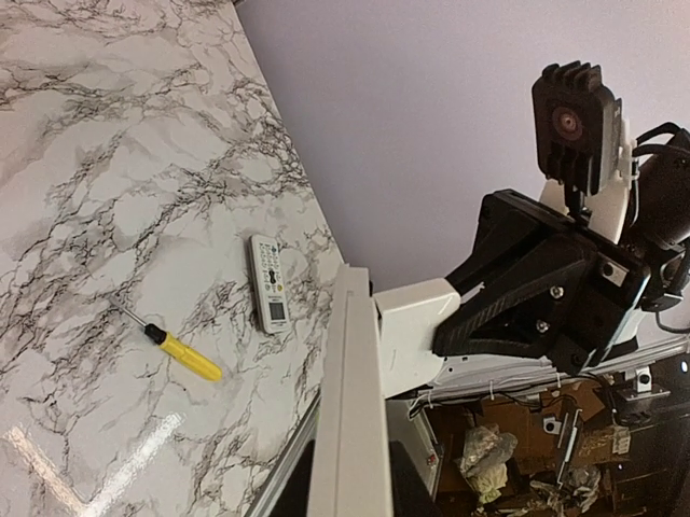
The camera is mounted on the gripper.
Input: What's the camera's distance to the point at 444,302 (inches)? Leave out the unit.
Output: 5.3
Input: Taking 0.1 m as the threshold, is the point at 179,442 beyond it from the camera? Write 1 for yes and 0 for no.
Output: 1
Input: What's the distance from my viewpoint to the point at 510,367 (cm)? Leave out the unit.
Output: 75.8
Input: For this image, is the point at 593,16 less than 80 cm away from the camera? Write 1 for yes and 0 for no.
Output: 1
